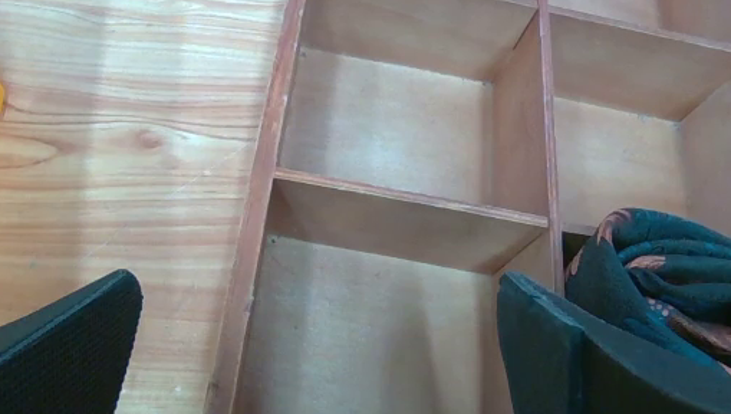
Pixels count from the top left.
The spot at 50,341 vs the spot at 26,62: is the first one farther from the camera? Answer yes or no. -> no
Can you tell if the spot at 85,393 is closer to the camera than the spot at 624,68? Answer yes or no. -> yes
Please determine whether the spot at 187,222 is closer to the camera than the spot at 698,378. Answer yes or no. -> no
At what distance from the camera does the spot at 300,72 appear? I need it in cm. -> 23.9 cm
